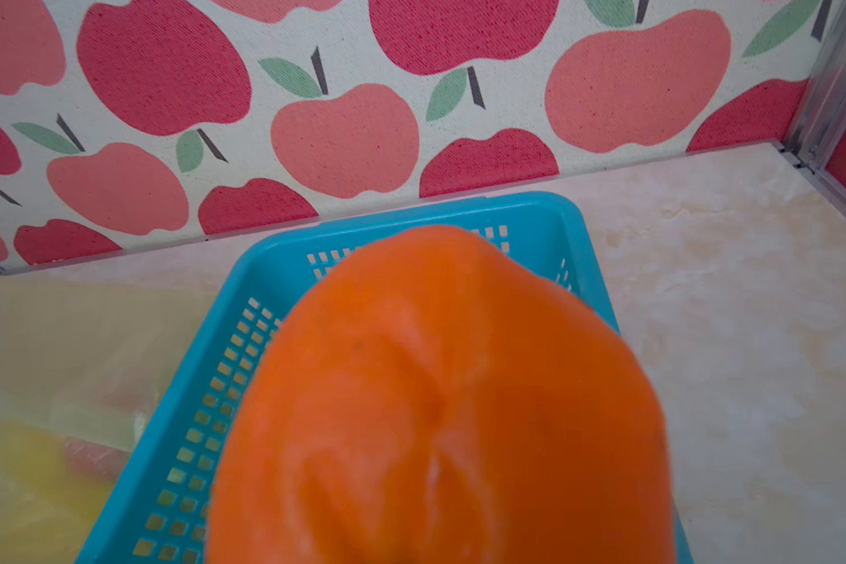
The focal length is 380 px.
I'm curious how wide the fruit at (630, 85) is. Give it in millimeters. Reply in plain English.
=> Around 129mm, I'd say.
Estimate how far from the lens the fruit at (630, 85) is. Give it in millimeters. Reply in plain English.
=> That's 412mm.
